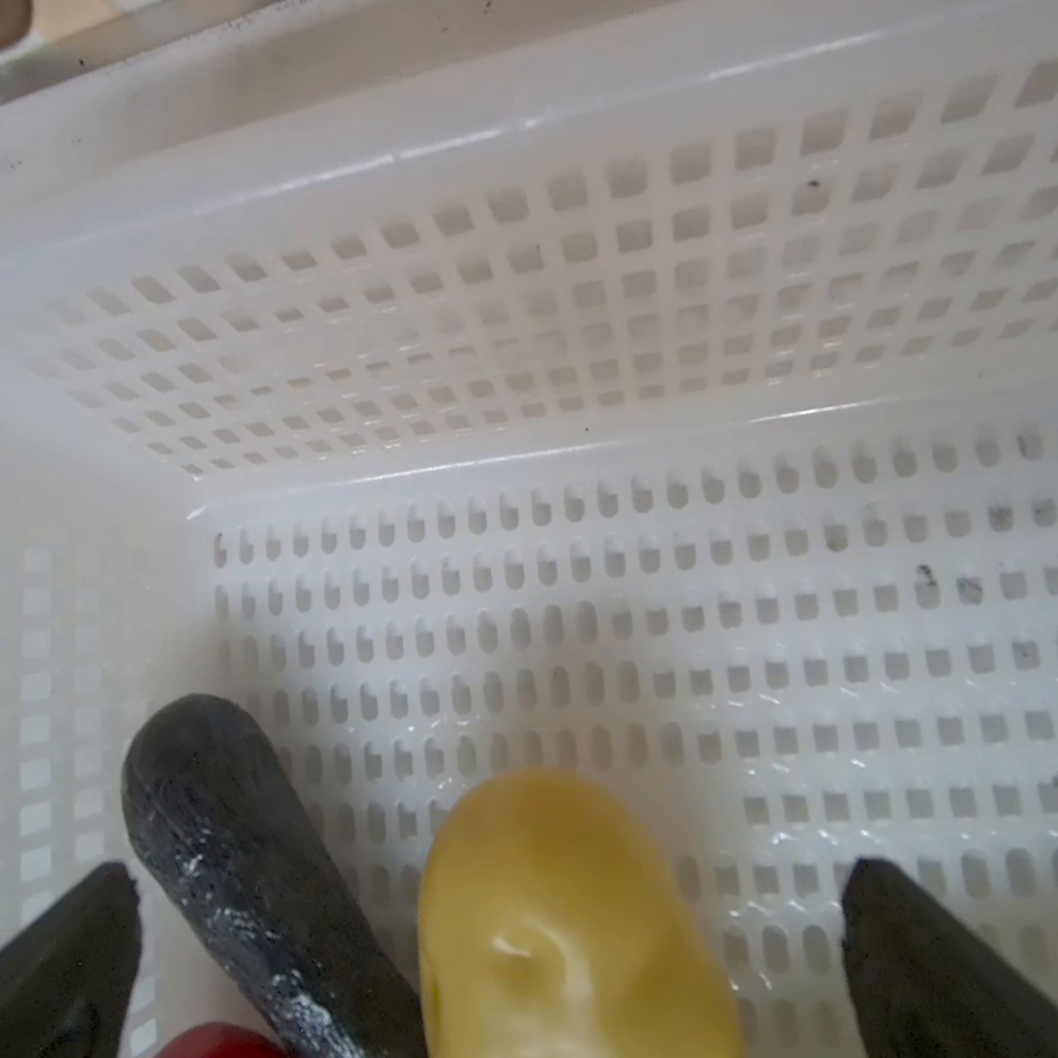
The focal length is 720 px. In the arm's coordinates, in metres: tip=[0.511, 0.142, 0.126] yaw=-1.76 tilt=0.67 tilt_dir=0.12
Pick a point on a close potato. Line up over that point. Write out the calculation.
Close potato: pixel (574, 971)
Spot straight below the gripper: (553, 796)
Error right in the image ~ 0.005 m
Error up in the image ~ -0.030 m
Image right, in the arm's axes = (cos(yaw), sin(yaw)) = (cos(-1.76), sin(-1.76)) = (-0.188, -0.982)
Image up, in the arm's axes = (-sin(yaw), cos(yaw)) = (0.982, -0.188)
Move = error right * image right + error up * image up = 0.005 * (-0.188, -0.982) + (-0.030) * (0.982, -0.188) = (-0.030, 0.001) m
Goal = tip + move = (0.511, 0.142) + (-0.030, 0.001) = (0.481, 0.143) m
Length of the move = sqrt((-0.030)**2 + 0.001**2) = 0.030 m
Lined up before the move (within 0.02 m)? 0.030 >= 0.02, so no
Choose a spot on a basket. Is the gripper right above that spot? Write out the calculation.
Basket: pixel (549, 339)
Spot straight below the gripper: (553, 796)
Error right in the image ~ 0.001 m
Error up in the image ~ 0.096 m
Image right, in the arm's axes = (cos(yaw), sin(yaw)) = (cos(-1.76), sin(-1.76)) = (-0.188, -0.982)
Image up, in the arm's axes = (-sin(yaw), cos(yaw)) = (0.982, -0.188)
Move = error right * image right + error up * image up = 0.001 * (-0.188, -0.982) + 0.096 * (0.982, -0.188) = (0.094, -0.019) m
Goal = tip + move = (0.511, 0.142) + (0.094, -0.019) = (0.605, 0.123) m
Length of the move = sqrt(0.094**2 + (-0.019)**2) = 0.096 m
Lined up (within 0.02 m)? 0.096 >= 0.02, so no
